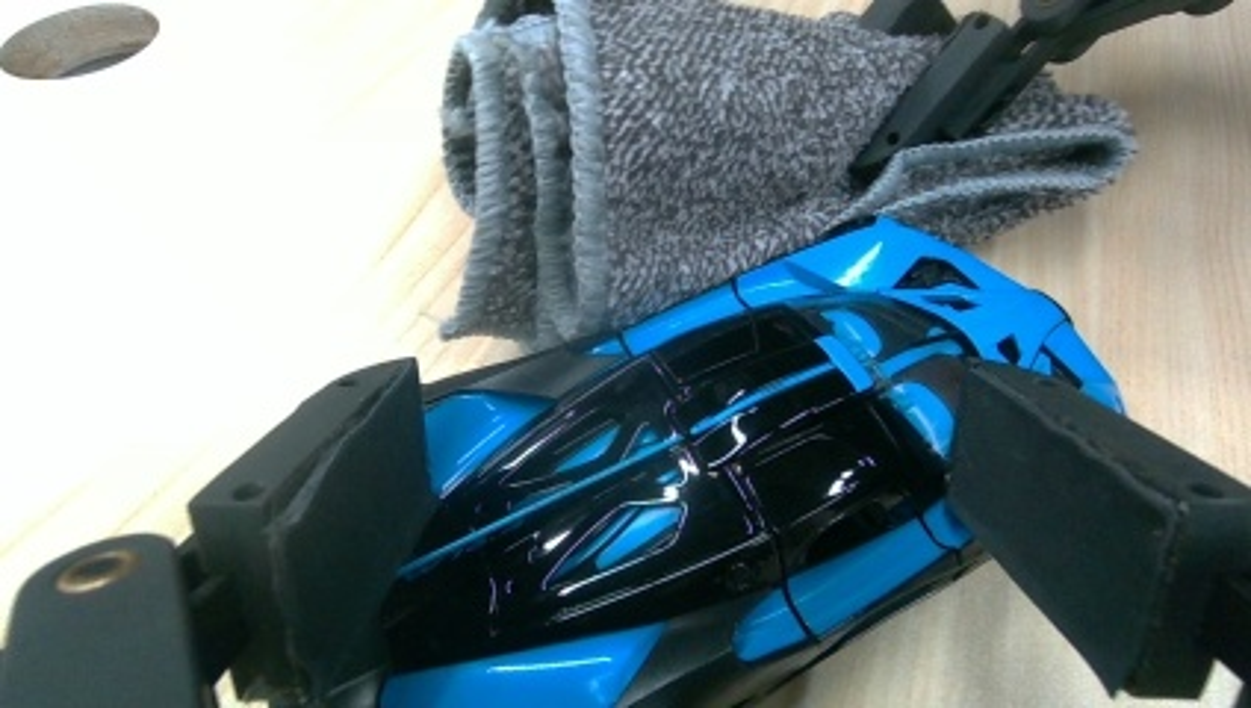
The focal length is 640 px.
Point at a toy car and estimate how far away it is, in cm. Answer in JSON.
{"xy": [691, 517], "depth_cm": 8.2}
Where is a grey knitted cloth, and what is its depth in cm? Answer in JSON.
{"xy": [662, 122], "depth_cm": 11.4}
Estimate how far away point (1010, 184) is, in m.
0.143
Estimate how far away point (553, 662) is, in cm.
7.6
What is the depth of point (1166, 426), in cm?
13.6
